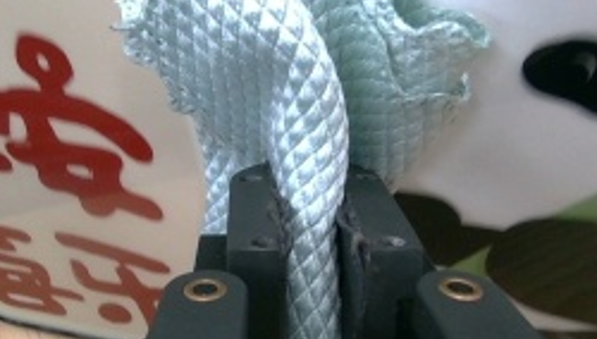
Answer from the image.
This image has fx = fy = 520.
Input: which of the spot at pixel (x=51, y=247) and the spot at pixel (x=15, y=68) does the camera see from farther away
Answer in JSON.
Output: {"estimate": "spot at pixel (x=51, y=247)"}
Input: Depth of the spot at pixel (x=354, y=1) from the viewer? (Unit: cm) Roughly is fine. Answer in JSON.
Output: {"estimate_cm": 8}
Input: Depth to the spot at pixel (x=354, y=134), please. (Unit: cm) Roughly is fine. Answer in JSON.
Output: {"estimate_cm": 9}
